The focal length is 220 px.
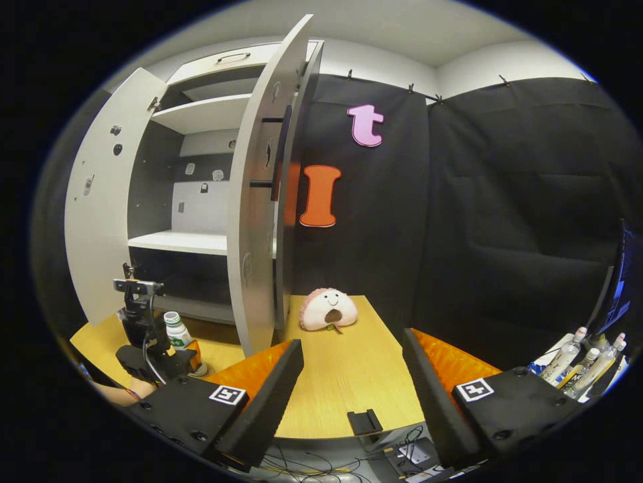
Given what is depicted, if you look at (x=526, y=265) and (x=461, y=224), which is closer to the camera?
(x=526, y=265)

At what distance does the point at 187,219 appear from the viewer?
2.492ft

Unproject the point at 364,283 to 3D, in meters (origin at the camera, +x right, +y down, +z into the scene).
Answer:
(0.222, 0.247, 1.068)

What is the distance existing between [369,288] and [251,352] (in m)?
0.894

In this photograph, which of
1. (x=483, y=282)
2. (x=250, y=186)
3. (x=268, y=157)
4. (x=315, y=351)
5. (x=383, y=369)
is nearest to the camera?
(x=250, y=186)

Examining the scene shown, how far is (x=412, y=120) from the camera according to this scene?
0.972m

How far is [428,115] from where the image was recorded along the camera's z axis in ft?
3.253

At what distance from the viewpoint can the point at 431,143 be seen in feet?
3.324

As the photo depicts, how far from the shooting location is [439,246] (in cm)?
99.4

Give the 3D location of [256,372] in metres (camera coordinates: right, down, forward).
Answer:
(-0.039, 0.082, 0.094)

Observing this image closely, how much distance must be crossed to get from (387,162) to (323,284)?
30.07 inches

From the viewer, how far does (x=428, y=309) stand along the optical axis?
1.042m

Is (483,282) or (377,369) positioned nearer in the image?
(377,369)

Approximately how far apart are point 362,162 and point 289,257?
2.090 feet

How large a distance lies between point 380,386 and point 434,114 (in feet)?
5.078

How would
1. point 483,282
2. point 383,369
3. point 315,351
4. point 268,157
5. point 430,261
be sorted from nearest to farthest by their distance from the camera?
point 268,157
point 383,369
point 315,351
point 483,282
point 430,261

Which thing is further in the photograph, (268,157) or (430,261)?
(430,261)

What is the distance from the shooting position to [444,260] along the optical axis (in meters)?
0.965

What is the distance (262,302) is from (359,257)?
2.374 feet

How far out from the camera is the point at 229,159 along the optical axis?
0.748m

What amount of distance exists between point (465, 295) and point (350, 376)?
726 mm

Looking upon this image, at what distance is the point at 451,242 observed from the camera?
931 mm

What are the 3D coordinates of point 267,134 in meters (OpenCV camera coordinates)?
(-0.088, -0.185, 0.283)
